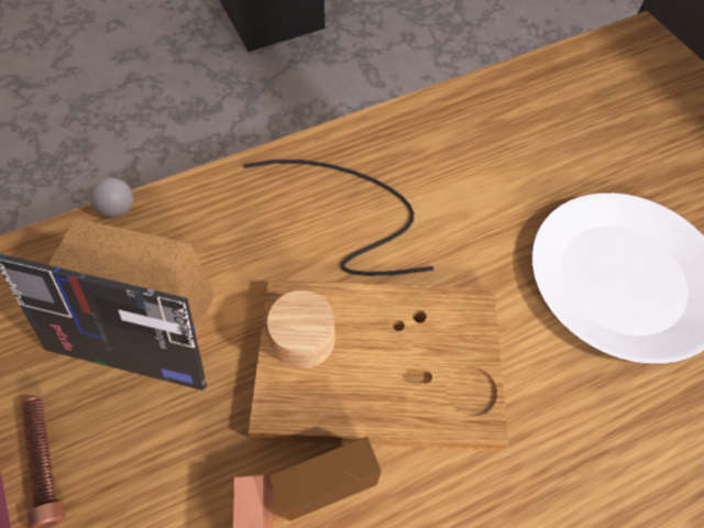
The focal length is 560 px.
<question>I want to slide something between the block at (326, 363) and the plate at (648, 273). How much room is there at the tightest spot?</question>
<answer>1.7 in</answer>
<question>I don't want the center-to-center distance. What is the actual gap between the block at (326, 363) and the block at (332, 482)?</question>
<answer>0.3 in</answer>
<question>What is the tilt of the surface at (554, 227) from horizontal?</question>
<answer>25 deg</answer>
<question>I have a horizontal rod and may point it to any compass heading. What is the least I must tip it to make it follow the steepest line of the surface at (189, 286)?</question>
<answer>90 deg</answer>
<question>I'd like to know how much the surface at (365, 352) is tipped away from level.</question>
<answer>0 deg</answer>
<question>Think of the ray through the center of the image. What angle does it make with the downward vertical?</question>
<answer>29 deg</answer>
